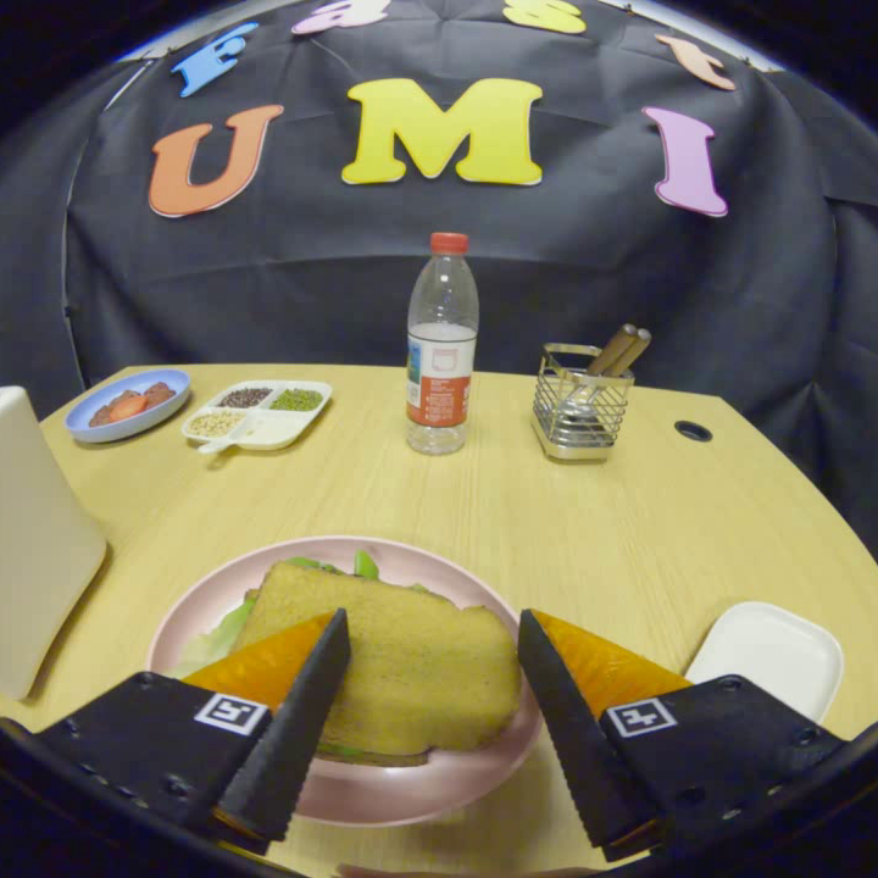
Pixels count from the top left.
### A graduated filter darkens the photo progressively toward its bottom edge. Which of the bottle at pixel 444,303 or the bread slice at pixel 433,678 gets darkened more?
the bread slice

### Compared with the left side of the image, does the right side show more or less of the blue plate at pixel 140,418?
less

